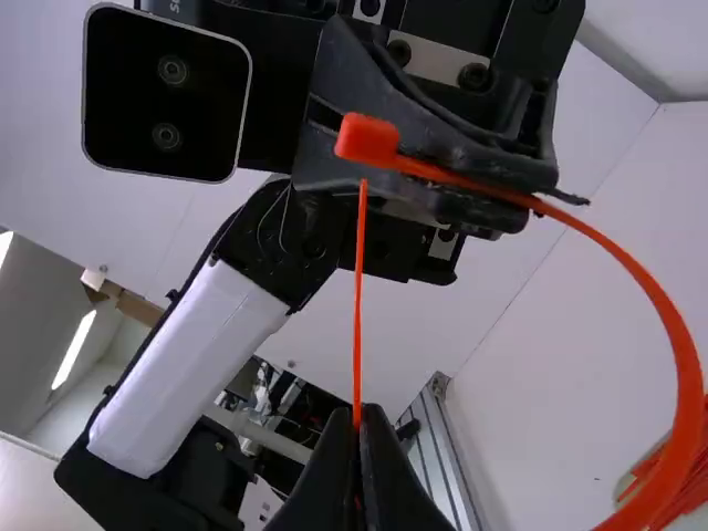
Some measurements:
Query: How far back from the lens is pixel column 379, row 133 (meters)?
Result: around 0.061 meters
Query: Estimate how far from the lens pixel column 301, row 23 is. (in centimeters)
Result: around 13.4 centimeters
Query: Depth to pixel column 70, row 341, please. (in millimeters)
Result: around 3797 millimeters
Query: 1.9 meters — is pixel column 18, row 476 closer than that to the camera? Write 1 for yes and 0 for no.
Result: 0
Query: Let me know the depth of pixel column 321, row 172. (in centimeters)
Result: around 10.5 centimeters
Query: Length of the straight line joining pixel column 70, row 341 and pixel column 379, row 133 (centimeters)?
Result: around 455.3 centimeters
